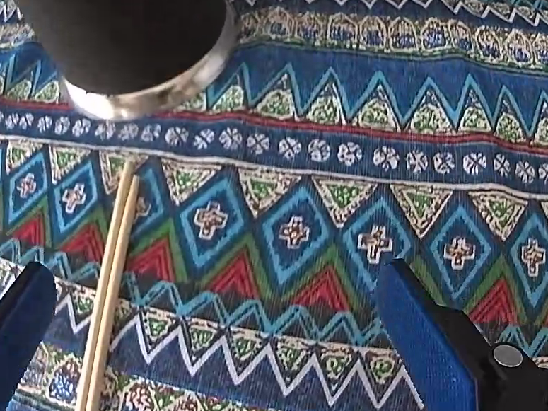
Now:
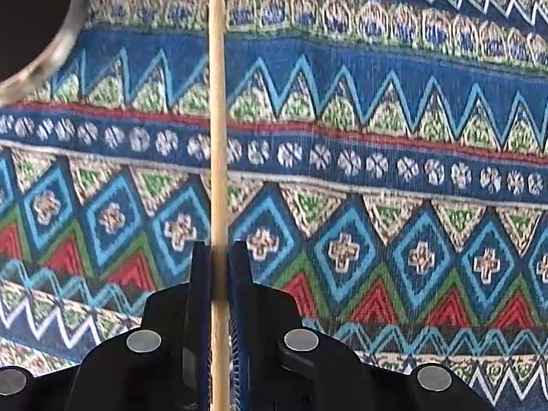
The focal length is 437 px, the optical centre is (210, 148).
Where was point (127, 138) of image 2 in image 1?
[305, 149]
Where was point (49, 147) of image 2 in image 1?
[212, 157]
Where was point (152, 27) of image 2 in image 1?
[315, 45]
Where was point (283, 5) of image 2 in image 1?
[441, 30]
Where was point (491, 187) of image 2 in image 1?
out of view
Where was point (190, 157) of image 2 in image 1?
[376, 167]
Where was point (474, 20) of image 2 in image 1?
out of view
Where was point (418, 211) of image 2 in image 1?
out of view
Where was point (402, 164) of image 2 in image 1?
out of view
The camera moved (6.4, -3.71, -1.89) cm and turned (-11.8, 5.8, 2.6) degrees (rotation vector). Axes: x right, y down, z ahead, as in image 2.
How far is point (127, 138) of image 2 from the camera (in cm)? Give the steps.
Same point in image 1: (305, 149)
Lens distortion: small
Without the rotation = (305, 149) rotated by (11.8, -5.8, -2.6) degrees = (259, 55)
Disparity in x = 259 − 127 = 132 px
Pixels from centre = 259 − 210 = 49 px
Depth = (focal length × move right − pixels from centre × move ahead) ÷ disparity = (437 × 6.4 − 49 × (-1.89)) ÷ 132 = (2796.8 − (-92.61)) ÷ 132 = 2889.41 ÷ 132 = 21.9 cm
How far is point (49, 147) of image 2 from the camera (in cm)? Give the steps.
Same point in image 1: (212, 157)
Lens distortion: too large to triangulate
Depth ≈ 22.1 cm
